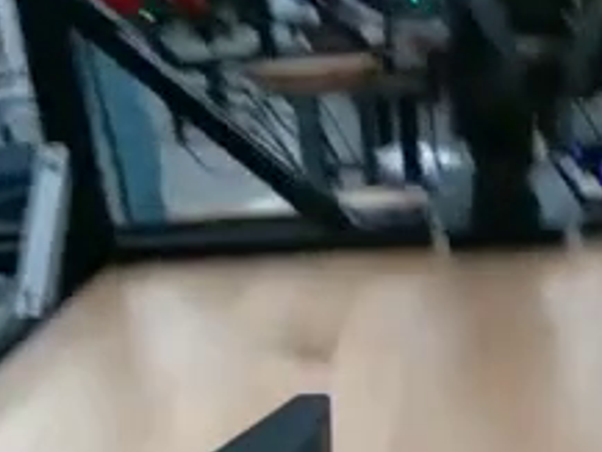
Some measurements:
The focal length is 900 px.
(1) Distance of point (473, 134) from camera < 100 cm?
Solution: Yes.
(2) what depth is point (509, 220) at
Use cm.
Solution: Depth: 71.8 cm.
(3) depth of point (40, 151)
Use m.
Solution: Looks like 0.795 m.
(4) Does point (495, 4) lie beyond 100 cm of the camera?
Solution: No.
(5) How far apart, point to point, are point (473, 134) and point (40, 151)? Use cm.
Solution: About 36.3 cm apart.
